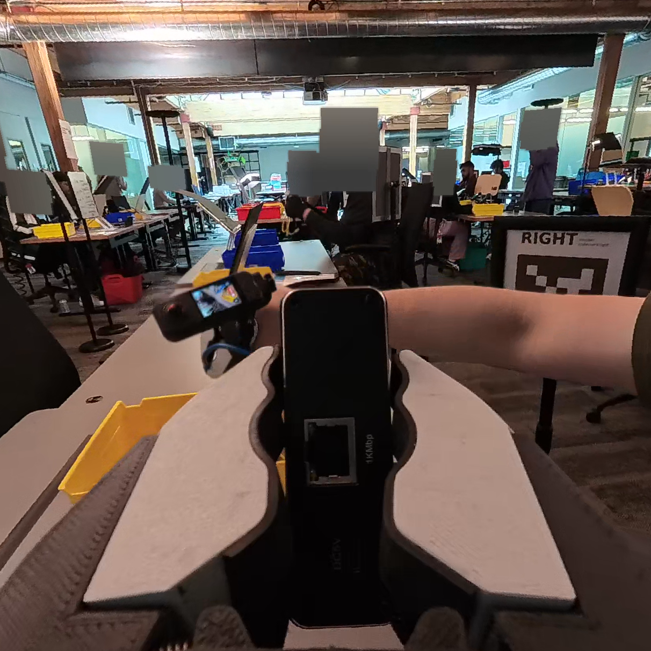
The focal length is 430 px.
Question: Depth ordering question: the point at (644, 344) in front of the point at (43, 1) relative to the camera? True or false?
Answer: True

Question: Looking at this photo, what's the depth of the point at (565, 251)?
Answer: Around 0.776 meters

Question: depth of the point at (143, 310)
Answer: Around 4.404 meters

Question: Looking at this photo, what's the depth of the point at (633, 344)?
Answer: Around 0.409 meters

Question: Let me know the depth of the point at (641, 251).
Answer: Around 0.700 meters

Question: Give me the range from the camera to the point at (70, 381).
Answer: Around 1.258 meters

Question: Could you tell me how far apart the point at (565, 251) and the point at (43, 1) really are?
Answer: Around 6.548 meters

